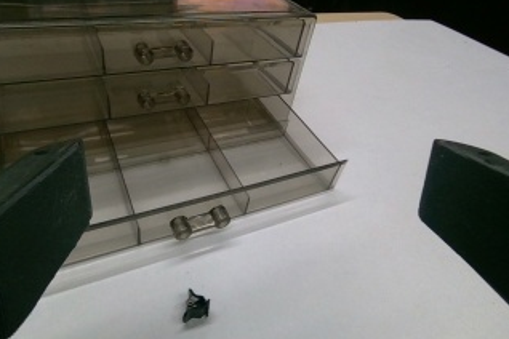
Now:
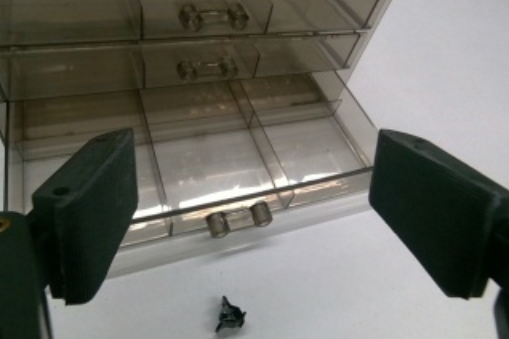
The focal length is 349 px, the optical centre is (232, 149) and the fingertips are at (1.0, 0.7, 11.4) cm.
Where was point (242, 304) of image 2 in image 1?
[206, 294]
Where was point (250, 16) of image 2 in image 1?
[194, 50]
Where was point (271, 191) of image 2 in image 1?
[226, 192]
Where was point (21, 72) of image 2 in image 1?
out of view
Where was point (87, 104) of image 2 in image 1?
[60, 141]
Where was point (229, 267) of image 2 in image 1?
[195, 267]
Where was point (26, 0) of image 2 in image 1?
[4, 47]
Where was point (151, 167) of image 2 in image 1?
[119, 189]
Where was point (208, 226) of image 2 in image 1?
[173, 230]
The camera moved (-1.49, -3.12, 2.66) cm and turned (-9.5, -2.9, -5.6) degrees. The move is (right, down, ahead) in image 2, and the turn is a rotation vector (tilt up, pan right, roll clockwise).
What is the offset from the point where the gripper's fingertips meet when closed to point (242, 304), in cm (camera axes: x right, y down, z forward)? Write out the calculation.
Match in image 1: (206, 294)
Lens distortion: small
Corrected for the turn = (206, 294) rotated by (9.5, 2.9, 5.6) degrees = (214, 228)
Disparity in y = 228 − 304 = -76 px
Pixels from centre = 228 − 149 = 79 px
Depth = (focal length × move down − pixels from centre × move ahead) ÷ disparity = (349 × (-3.12) − 79 × 2.66) ÷ (-76) = (-1088.88 − 210.14) ÷ (-76) = -1299.02 ÷ (-76) = 17.1 cm
Right of the camera = (x − centre x) × depth ÷ focal length = (242 − 232) × 17.1 ÷ 349 = 0.5 cm
Down from the camera = (y − centre y) × depth ÷ focal length = (304 − 149) × 17.1 ÷ 349 = 7.6 cm
Offset = (right, down, depth) − fingertips = (0.5, 7.6, 17.1) − (1.0, 0.7, 11.4) = (-0.5, 6.9, 5.7) cm
If I closed now, would that point be between the fingertips? no
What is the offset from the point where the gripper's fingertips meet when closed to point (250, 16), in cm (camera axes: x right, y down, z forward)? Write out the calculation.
Match in image 1: (194, 50)
Lens distortion: small
Corrected for the turn = (194, 50) rotated by (9.5, 2.9, 5.6) degrees = (223, -18)
Disparity in y = -18 − 16 = -34 px
Pixels from centre = -18 − 149 = -167 px
Depth = (focal length × move down − pixels from centre × move ahead) ÷ disparity = (349 × (-3.12) − (-167) × 2.66) ÷ (-34) = (-1088.88 − (-444.22)) ÷ (-34) = -644.66 ÷ (-34) = 19.0 cm
Right of the camera = (x − centre x) × depth ÷ focal length = (250 − 232) × 19.0 ÷ 349 = 1.0 cm
Down from the camera = (y − centre y) × depth ÷ focal length = (16 − 149) × 19.0 ÷ 349 = -7.2 cm
Offset = (right, down, depth) − fingertips = (1.0, -7.2, 19.0) − (1.0, 0.7, 11.4) = (0.0, -7.9, 7.6) cm
If I closed now, would that point be between the fingertips? no
